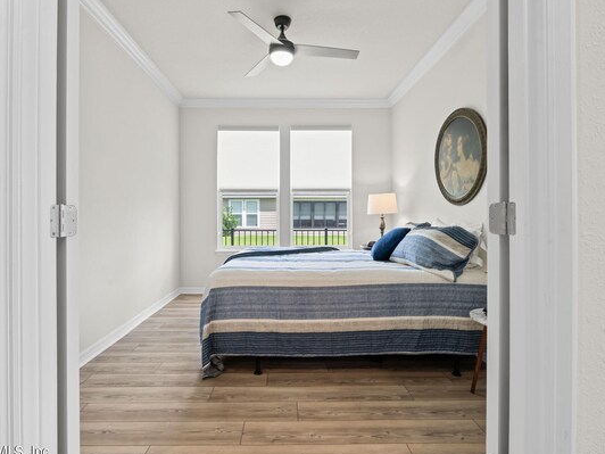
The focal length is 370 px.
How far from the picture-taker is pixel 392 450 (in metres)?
1.72

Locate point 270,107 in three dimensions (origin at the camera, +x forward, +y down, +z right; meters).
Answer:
(5.33, -1.73, -0.48)

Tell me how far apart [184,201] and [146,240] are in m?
1.43

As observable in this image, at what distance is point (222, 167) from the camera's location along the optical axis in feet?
17.8

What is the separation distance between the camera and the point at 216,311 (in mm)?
2499

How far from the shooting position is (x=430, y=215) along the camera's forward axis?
4102mm

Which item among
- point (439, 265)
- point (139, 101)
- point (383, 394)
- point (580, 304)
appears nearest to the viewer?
point (580, 304)

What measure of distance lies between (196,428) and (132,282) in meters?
2.16

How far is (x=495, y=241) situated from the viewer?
1021mm

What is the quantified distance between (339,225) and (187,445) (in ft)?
13.6

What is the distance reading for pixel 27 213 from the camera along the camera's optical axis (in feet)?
2.72

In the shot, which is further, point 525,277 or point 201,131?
point 201,131

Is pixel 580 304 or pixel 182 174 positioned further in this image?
pixel 182 174

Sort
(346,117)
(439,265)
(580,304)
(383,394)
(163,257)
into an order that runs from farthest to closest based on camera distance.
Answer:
(346,117) > (163,257) > (439,265) > (383,394) > (580,304)

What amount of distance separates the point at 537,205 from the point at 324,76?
158 inches

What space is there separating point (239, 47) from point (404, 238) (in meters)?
2.49

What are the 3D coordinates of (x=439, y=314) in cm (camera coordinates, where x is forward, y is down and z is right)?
(257, 60, 94)

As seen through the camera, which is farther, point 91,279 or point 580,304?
point 91,279

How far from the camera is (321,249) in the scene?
389cm

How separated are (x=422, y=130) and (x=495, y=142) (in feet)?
11.5

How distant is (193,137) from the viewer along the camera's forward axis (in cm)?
531

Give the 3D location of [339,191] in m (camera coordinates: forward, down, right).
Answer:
(5.53, -0.53, 0.55)

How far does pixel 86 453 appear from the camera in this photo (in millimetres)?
1644
